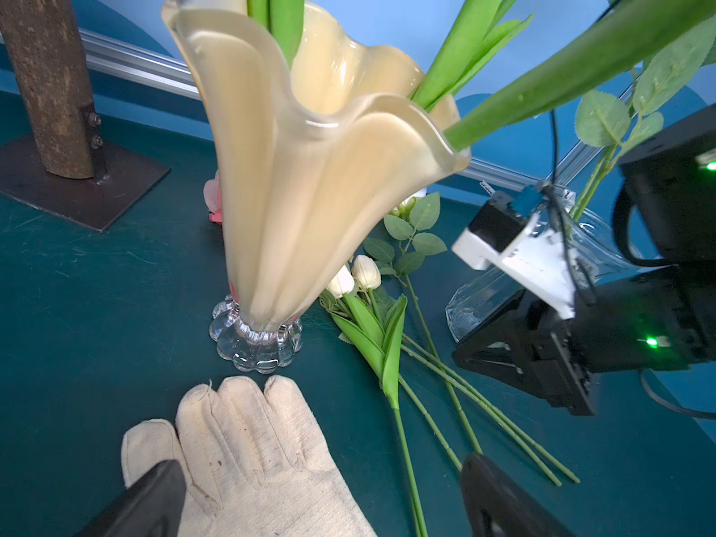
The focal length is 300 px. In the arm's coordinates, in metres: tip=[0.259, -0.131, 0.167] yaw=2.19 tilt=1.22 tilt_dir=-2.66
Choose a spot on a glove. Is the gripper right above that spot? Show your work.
Glove: at (265, 483)
Going straight down, the gripper lands at: (247, 518)
Error right in the image ≈ 0.010 m
Error up in the image ≈ 0.019 m
Image right, in the arm's axes = (cos(yaw), sin(yaw)) = (cos(2.19), sin(2.19)) = (-0.580, 0.814)
Image up, in the arm's axes = (-sin(yaw), cos(yaw)) = (-0.814, -0.580)
Move = error right × image right + error up × image up = 0.010 × (-0.580, 0.814) + 0.019 × (-0.814, -0.580) = (-0.021, -0.003) m
New position = tip + move = (0.259, -0.131) + (-0.021, -0.003) = (0.238, -0.134) m
Length of the move = √((-0.021)² + (-0.003)²) = 0.021 m
Lined up (within 0.02 m)? 0.021 ≥ 0.02, so no
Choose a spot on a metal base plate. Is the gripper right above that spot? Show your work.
Metal base plate: at (89, 202)
Going straight down, the gripper lands at: (247, 518)
Error right in the image ≈ -0.201 m
Error up in the image ≈ 0.242 m
Image right, in the arm's axes = (cos(yaw), sin(yaw)) = (cos(2.19), sin(2.19)) = (-0.580, 0.814)
Image up, in the arm's axes = (-sin(yaw), cos(yaw)) = (-0.814, -0.580)
Move = error right × image right + error up × image up = -0.201 × (-0.580, 0.814) + 0.242 × (-0.814, -0.580) = (-0.080, -0.304) m
New position = tip + move = (0.259, -0.131) + (-0.080, -0.304) = (0.179, -0.435) m
Length of the move = √((-0.080)² + (-0.304)²) = 0.314 m
Lined up (within 0.02 m)? 0.314 ≥ 0.02, so no
